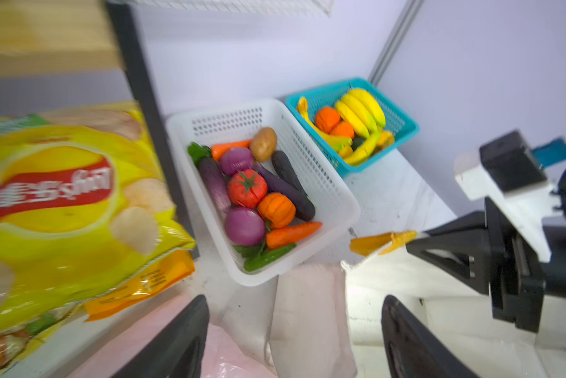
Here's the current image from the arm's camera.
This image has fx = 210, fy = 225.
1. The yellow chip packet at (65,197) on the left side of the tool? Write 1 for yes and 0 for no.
1
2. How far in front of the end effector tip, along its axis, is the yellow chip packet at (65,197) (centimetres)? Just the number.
10.3
